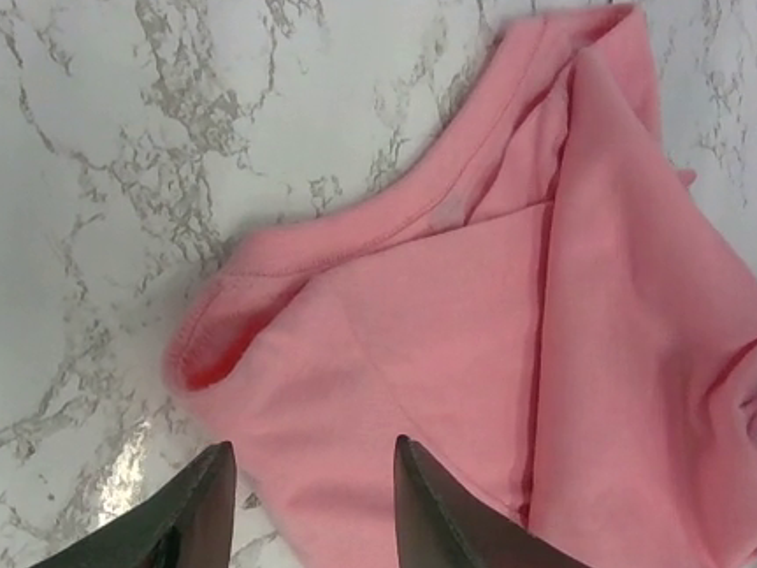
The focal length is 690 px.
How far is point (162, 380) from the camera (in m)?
0.21
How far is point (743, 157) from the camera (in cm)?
34.6
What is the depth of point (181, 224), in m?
0.20
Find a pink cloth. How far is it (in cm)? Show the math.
Pixel: (533, 308)
Edges: (296, 549), (715, 230)
Size in pixels = √((715 − 296)² + (549 − 230)²) = 527 px
Actual size ≈ 19.3 cm
Depth = focal length × actual size / size in pixels = 690 × 19.3 / 527 = 25.3 cm
